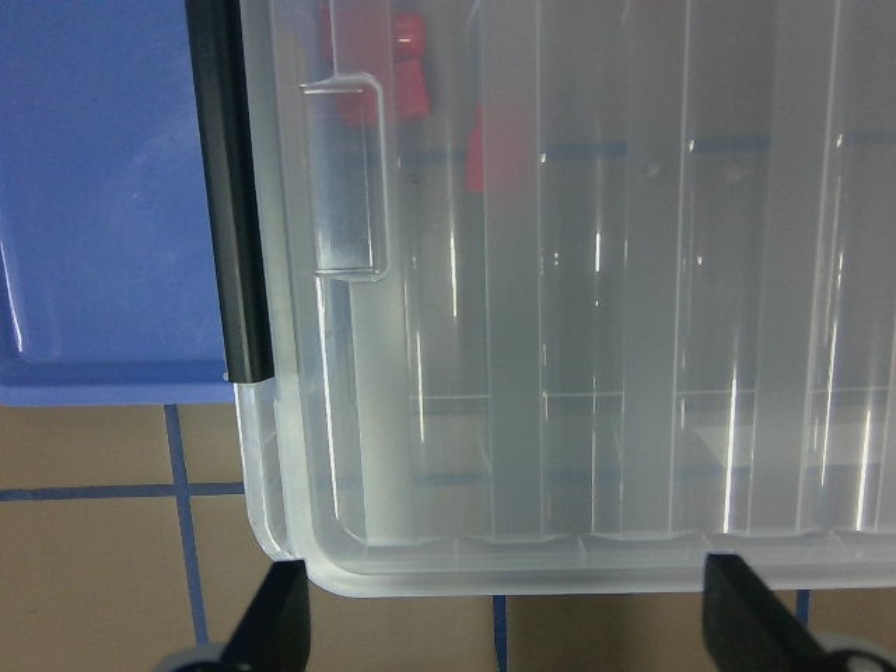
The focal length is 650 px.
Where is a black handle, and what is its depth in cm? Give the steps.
Location: (228, 206)
Edges: (207, 192), (253, 188)
Apparent size = sqrt((253 - 207)^2 + (192 - 188)^2) = 46 px
True size: about 1.8 cm
Distance = focal length * true size / apparent size = 650 * 1.8 / 46 = 25.4 cm
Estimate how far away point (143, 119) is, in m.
0.42
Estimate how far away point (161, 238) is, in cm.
43.3
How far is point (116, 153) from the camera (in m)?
0.42
